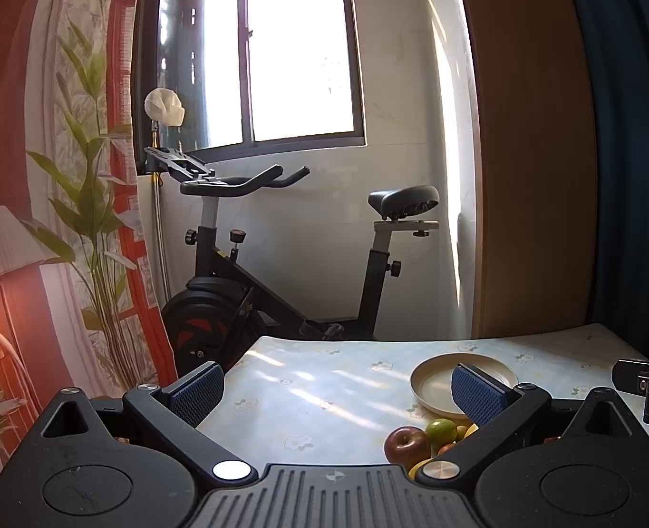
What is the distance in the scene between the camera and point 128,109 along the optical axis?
800mm

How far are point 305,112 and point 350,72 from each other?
263 mm

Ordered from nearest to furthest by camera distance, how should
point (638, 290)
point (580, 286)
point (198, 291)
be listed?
point (638, 290)
point (580, 286)
point (198, 291)

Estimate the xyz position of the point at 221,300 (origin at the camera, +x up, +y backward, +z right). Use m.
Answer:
(-0.124, -1.198, -0.358)

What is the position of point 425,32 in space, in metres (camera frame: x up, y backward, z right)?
(0.918, -1.147, 0.385)

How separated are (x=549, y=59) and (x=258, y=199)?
44.97 inches

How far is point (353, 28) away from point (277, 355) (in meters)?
1.31

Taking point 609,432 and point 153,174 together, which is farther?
point 153,174

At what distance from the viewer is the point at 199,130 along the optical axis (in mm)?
1536

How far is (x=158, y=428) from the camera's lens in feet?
0.24

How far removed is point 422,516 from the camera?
4.6 centimetres

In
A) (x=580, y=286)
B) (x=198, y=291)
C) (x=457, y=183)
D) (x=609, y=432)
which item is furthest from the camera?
(x=198, y=291)

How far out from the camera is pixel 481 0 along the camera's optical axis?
580 mm

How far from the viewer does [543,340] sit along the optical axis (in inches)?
28.00

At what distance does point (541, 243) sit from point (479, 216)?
16.4 cm

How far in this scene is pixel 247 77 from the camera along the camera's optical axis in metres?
1.42

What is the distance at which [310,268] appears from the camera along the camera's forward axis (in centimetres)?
144.1

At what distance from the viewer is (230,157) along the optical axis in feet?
4.61

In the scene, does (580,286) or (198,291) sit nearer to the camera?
(580,286)

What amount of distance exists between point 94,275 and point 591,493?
35.02 inches

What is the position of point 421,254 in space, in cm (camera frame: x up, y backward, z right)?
(4.1, -136.3, 37.7)

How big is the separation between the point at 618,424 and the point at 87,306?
87.7cm
